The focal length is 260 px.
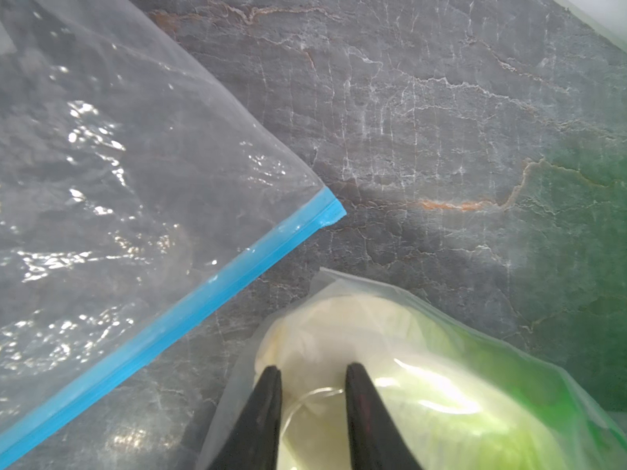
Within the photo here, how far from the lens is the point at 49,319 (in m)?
0.130

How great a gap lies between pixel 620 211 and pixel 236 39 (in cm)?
34.7

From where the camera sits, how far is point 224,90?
0.500 feet

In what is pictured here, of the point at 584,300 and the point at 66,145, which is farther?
the point at 584,300

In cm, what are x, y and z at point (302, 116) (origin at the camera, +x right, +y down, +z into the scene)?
(-0.7, -7.0, 16.5)

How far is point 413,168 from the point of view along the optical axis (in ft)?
0.610

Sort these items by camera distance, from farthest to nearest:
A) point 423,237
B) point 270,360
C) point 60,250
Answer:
point 423,237, point 60,250, point 270,360

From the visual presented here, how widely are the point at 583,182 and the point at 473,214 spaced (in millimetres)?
120

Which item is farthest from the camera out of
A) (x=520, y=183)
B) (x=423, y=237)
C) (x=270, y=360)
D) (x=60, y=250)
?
(x=520, y=183)

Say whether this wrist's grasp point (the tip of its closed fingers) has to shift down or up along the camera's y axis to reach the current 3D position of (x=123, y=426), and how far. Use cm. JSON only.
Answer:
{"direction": "down", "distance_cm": 4.6}

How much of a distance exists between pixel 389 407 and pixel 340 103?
0.158 m

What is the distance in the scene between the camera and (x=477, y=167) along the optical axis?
0.658ft

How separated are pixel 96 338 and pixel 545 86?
0.356 meters

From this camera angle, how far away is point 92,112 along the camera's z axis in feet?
0.440

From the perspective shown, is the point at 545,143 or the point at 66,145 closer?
the point at 66,145

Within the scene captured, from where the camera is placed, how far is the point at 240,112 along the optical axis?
155 mm

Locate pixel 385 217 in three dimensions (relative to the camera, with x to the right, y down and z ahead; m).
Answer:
(0.049, -0.011, 0.180)

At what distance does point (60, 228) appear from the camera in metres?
0.131

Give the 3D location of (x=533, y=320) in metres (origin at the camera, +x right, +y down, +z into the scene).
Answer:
(0.175, 0.064, 0.214)

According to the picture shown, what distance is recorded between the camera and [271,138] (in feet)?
0.524

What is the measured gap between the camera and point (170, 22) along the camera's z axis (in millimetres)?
145

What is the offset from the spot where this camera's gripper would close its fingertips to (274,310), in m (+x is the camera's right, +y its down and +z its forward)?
(-0.022, -0.007, 0.065)

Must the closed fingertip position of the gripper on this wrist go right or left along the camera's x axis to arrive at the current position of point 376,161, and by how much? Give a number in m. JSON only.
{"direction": "right", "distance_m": 0.044}

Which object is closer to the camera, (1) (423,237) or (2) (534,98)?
(1) (423,237)

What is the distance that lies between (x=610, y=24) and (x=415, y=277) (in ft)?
0.945

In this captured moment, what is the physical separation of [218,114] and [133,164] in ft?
0.172

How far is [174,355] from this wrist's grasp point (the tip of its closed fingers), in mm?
91
